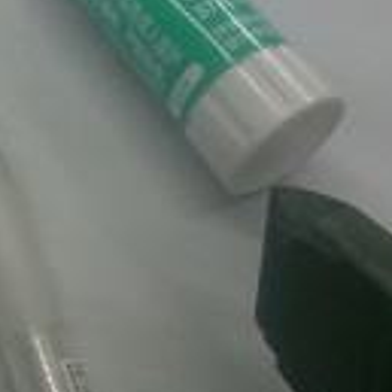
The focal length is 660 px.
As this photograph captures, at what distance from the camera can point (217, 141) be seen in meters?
0.12

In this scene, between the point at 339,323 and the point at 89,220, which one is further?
the point at 89,220

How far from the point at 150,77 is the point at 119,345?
0.05 meters

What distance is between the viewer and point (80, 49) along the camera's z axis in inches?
5.89

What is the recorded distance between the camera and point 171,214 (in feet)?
0.43

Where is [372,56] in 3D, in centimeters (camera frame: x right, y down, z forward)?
(3.7, -3.0, 15.9)

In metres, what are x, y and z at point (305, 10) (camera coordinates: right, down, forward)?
(0.024, -0.042, 0.164)

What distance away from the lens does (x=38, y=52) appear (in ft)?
0.48

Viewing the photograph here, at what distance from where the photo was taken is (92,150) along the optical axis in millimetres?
137

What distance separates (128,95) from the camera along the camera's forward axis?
14.5 cm

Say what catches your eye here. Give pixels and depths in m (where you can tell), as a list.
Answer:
- clear plastic pen [32,320]
- green-and-white glue stick [168,7]: 0.126 m

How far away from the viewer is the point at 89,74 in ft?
0.48

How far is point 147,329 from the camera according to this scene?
12.0 cm

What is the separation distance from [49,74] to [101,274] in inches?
1.93

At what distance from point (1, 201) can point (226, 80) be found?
0.05 metres

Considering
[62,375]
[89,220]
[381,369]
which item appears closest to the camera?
[381,369]

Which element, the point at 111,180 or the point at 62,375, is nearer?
the point at 62,375

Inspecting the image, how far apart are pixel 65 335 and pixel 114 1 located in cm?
6.6
